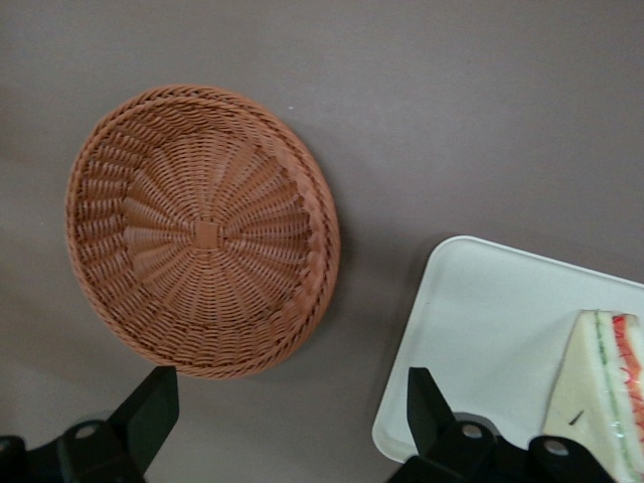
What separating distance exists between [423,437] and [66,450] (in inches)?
3.89

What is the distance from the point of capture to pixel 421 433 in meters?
0.124

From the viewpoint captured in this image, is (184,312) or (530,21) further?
(184,312)

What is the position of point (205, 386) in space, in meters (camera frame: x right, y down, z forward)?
(-0.146, 0.172, 0.476)

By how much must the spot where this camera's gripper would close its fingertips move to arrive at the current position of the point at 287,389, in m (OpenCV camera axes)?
(-0.032, 0.115, 0.293)

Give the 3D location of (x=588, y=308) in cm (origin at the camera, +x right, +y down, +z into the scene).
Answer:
(25.5, 6.0, 37.6)

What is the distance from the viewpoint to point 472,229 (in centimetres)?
38.3

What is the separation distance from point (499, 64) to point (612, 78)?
94mm

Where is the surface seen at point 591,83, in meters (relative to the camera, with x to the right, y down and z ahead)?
(0.234, -0.144, 0.341)

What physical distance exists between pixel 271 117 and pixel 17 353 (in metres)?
0.484

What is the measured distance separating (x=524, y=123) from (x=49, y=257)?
1.827ft

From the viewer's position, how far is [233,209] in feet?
1.353

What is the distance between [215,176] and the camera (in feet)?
1.345

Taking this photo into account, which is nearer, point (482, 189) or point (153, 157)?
point (482, 189)

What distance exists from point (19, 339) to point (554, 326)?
0.650 m

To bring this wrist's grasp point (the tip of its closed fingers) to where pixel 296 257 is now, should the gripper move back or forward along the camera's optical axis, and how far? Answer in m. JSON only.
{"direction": "forward", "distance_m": 0.245}

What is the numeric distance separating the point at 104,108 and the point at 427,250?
0.386 meters

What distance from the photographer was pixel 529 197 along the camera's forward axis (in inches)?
14.50

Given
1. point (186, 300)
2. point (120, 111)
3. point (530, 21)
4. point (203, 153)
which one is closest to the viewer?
point (530, 21)

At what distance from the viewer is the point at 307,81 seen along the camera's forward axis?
38.6cm

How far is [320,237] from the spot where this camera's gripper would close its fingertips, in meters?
0.209

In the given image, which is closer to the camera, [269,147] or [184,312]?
[269,147]

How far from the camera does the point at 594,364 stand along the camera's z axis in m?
0.341

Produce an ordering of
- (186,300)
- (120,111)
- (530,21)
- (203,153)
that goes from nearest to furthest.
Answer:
(530,21) → (120,111) → (203,153) → (186,300)

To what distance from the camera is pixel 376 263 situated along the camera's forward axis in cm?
40.7

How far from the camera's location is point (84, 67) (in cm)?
42.8

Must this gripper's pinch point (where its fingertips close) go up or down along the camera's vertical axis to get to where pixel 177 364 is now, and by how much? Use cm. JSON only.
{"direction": "down", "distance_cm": 7.3}
